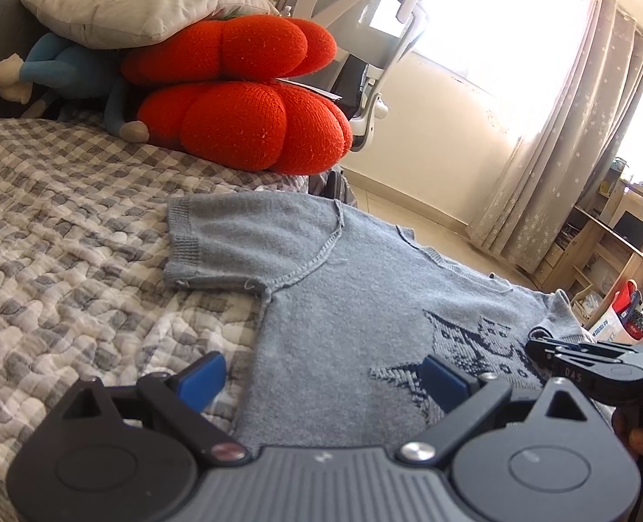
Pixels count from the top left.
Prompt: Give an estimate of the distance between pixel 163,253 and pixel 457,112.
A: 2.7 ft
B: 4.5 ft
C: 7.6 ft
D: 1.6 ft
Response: C

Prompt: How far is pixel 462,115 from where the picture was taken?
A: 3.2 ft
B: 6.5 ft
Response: B

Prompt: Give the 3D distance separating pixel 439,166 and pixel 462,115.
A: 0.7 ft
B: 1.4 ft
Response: B

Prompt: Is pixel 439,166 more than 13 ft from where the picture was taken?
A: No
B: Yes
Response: A

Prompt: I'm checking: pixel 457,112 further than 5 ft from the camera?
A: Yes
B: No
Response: A

